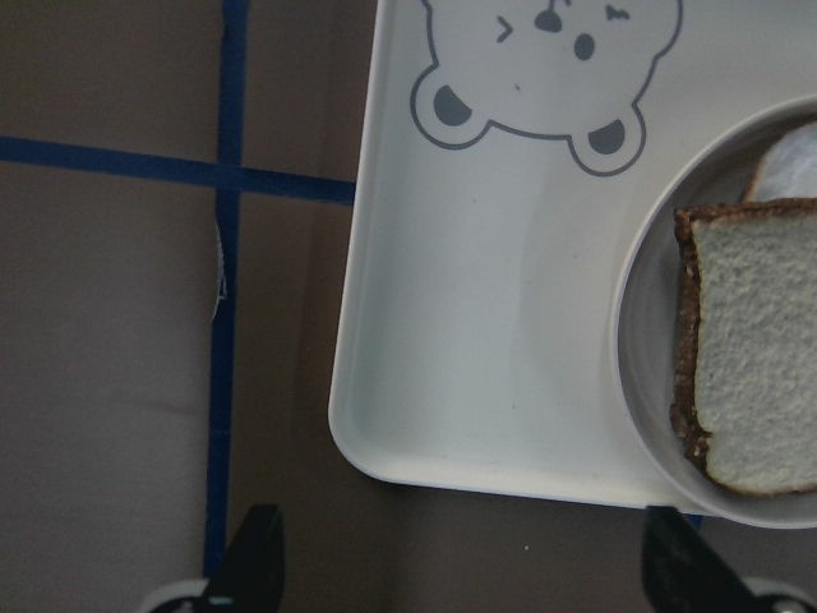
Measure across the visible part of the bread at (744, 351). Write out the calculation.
Actual span ≈ 13.0 cm
Opposite edges: (744, 203), (744, 493)
Span in pixels = 493 - 203 = 290 px
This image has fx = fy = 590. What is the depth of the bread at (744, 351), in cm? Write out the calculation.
Depth = focal length × actual span / span in pixels = 590 × 13.0 / 290 = 26.4 cm
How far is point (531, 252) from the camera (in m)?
0.267
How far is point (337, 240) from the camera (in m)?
0.260
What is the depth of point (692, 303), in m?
0.249
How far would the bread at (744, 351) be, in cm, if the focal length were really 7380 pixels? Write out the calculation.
Depth = focal length × actual span / span in pixels = 7380 × 13.0 / 290 = 330.8 cm
